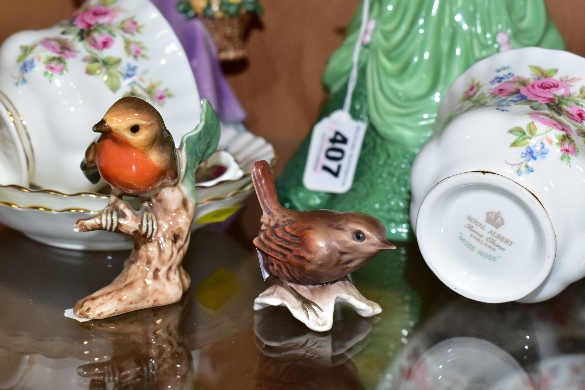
1. What gripper opening do I need for the auction lot tag, in cm? Format: JSON
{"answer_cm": 2.1}
2. the porcelain bowl foot ring seen at (485, 236), width
(in cm) Format: JSON
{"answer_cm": 4.6}
3. Who is nearer to the camera, the ceramic flower basket seen at (229, 35) or the porcelain bowl foot ring seen at (485, 236)? Format: JSON
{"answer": "porcelain bowl foot ring"}
